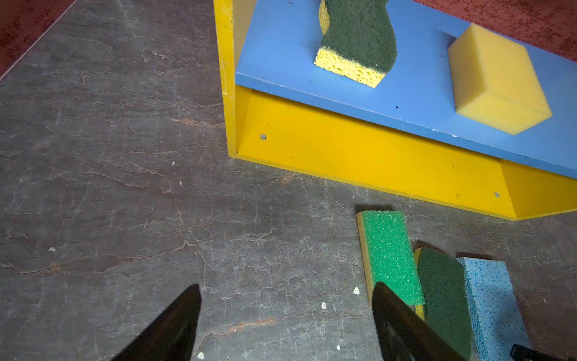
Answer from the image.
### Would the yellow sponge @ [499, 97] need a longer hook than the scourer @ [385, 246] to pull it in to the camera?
no

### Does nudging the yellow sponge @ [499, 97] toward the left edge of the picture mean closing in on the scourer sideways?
yes

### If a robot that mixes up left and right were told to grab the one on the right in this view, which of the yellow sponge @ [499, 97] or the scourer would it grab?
the scourer

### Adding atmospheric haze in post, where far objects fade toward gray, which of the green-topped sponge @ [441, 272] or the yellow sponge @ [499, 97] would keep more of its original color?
the yellow sponge

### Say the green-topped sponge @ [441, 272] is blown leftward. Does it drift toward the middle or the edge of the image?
the middle

